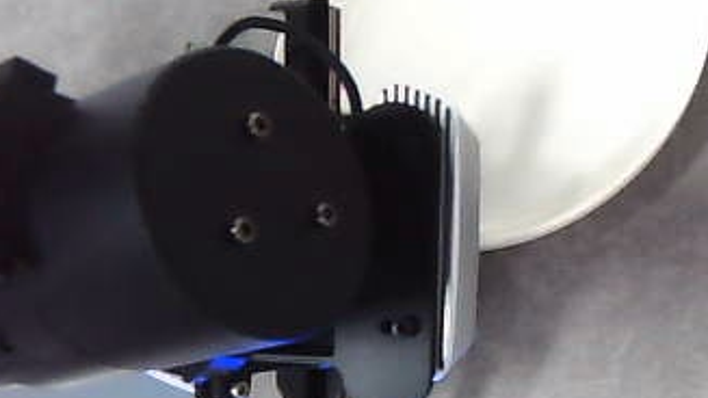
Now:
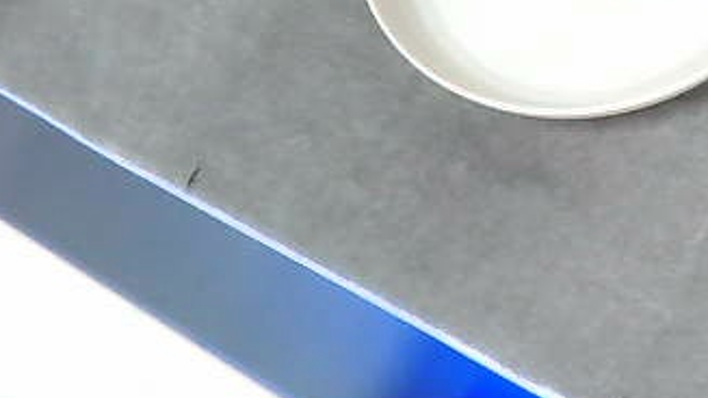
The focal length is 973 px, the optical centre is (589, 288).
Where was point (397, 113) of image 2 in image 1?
hidden
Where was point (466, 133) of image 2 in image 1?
hidden
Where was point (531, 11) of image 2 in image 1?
hidden
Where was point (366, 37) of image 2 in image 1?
hidden
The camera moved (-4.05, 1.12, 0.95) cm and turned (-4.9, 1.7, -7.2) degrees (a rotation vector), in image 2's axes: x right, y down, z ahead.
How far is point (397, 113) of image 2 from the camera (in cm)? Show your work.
Same point in image 1: hidden, so can't triangulate
Depth: about 41.1 cm
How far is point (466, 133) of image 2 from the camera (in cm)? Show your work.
Same point in image 1: hidden, so can't triangulate
Depth: about 40.2 cm
